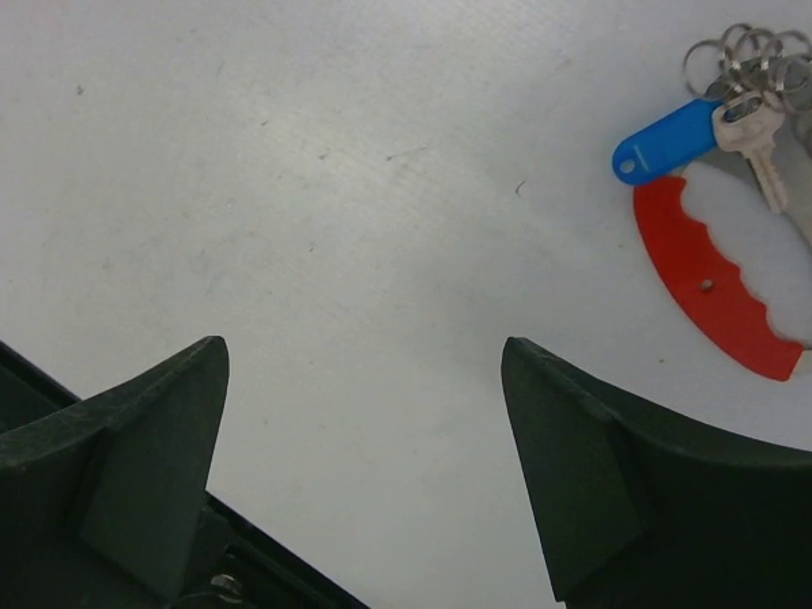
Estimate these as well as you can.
Is the bare silver key at (747, 125) located at the right of the gripper, in this picture? (Y/N)
Y.
Camera distance of the bare silver key at (747, 125) in mm?
Relative to the camera, the bare silver key at (747, 125) sits at a depth of 215 mm.
How far laterally do the gripper fingers have to travel to be aligned with the blue-headed key at (680, 136) in mm?
Relative to the jaws, the side-to-side position of the blue-headed key at (680, 136) is 131 mm right.
Along the approach direction, how far is the blue-headed key at (680, 136) past the fingertips in mm?
The remaining forward travel before the fingers are even with the blue-headed key at (680, 136) is 107 mm.
